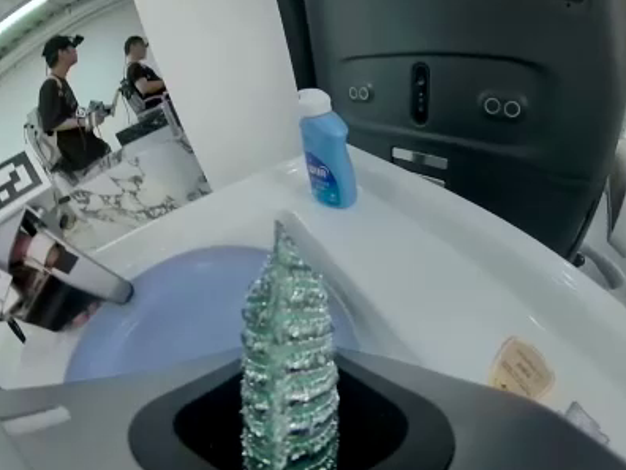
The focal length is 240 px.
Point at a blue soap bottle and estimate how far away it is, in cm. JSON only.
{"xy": [324, 133], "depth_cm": 19.7}
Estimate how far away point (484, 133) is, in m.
0.26
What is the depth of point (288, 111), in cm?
46.3
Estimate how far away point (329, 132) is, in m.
0.19
